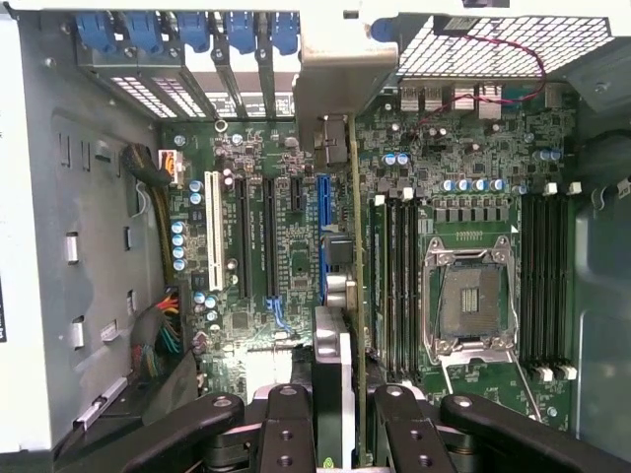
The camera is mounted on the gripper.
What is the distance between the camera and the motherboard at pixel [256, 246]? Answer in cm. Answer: approx. 29.4 centimetres
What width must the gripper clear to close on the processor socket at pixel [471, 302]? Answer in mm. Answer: approx. 75 millimetres
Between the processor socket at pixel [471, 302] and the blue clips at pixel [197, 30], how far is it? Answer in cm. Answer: approx. 26.7 centimetres
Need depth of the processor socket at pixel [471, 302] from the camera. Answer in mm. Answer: approx. 310 millimetres
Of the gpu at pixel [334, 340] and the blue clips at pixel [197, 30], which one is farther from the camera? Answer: the blue clips
